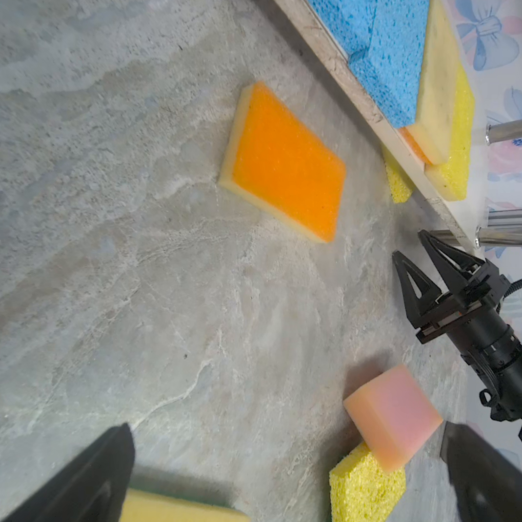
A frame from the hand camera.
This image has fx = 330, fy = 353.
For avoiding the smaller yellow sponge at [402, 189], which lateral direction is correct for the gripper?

Left.

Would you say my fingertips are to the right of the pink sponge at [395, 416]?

No.

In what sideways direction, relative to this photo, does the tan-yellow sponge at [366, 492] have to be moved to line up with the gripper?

Left.

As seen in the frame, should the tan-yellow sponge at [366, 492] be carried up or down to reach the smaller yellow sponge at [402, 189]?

Up.

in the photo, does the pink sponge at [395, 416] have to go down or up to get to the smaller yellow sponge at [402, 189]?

Up.

